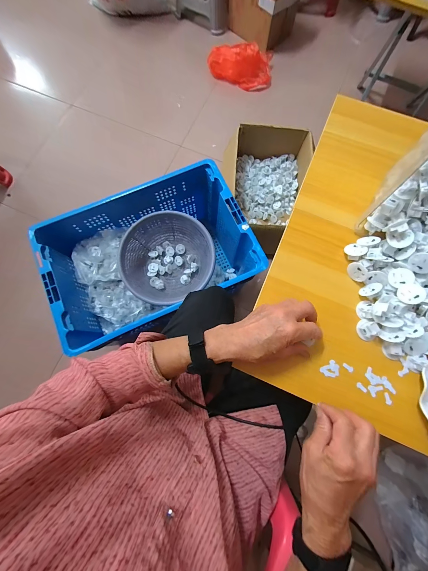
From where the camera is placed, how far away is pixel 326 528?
0.256 m

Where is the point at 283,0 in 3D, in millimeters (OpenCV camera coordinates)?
(329, -1351, 1090)

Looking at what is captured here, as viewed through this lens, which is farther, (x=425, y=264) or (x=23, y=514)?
(x=425, y=264)

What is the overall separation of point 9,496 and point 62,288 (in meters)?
0.572

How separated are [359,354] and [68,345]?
2.110 feet

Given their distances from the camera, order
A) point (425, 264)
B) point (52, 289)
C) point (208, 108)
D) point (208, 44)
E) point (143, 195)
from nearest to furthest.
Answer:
point (425, 264), point (52, 289), point (143, 195), point (208, 108), point (208, 44)

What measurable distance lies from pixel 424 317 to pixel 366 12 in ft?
6.296

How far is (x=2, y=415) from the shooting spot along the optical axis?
23.4cm

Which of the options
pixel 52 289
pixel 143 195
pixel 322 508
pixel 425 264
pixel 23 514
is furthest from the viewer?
pixel 143 195

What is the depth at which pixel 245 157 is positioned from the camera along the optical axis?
3.469 feet

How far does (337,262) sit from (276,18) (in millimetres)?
1465

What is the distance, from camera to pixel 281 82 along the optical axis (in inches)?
48.14

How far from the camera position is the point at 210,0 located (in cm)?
119.4

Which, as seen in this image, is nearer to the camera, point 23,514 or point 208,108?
point 23,514

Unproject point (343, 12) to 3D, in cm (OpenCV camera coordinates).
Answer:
(72.0, -152.4, 128.1)

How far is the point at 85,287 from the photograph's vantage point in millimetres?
758

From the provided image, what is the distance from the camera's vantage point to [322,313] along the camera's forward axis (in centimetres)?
36.9

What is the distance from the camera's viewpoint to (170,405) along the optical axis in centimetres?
40.3

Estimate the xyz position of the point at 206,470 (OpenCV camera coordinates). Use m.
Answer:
(-0.010, 0.265, 0.329)

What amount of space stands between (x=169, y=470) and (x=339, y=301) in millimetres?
347

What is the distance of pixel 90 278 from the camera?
682mm

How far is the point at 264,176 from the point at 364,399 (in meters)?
0.928

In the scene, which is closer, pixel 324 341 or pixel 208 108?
pixel 324 341
